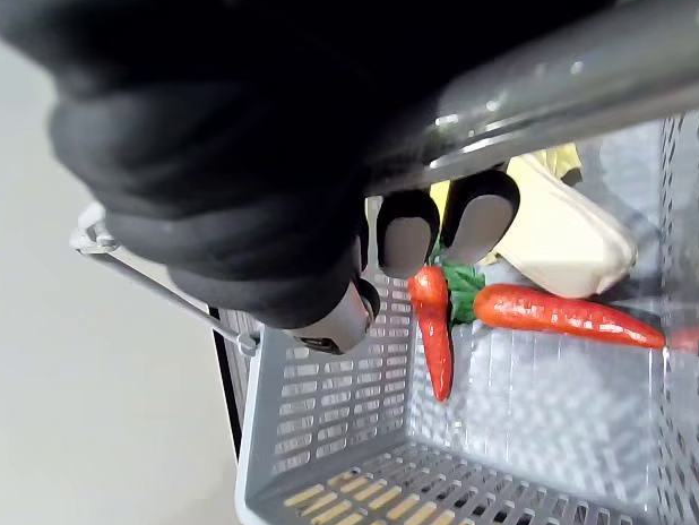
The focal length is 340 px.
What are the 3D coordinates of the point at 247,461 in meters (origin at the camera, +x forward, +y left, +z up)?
(0.234, 0.072, -0.140)

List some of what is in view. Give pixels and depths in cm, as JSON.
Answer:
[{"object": "grey perforated plastic basket", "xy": [328, 412], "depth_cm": 27.7}]

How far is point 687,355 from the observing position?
155 mm

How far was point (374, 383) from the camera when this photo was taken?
1.033 ft

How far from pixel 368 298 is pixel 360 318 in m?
0.01

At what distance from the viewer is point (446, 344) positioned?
1.025 feet

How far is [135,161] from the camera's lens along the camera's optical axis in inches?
1.91

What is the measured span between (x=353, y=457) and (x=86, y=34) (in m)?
0.31

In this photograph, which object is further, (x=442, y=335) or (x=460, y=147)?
(x=442, y=335)

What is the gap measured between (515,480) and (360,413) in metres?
0.13

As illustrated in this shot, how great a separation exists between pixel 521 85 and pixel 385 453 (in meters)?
0.31

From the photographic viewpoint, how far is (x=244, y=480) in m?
0.23

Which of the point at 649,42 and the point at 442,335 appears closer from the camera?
the point at 649,42

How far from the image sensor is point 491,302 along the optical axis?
267mm

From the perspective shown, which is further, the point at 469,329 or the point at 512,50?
the point at 469,329

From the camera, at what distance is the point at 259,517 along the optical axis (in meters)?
0.22

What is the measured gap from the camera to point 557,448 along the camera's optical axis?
251mm

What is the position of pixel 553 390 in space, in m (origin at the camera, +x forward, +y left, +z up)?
(0.266, -0.159, -0.100)
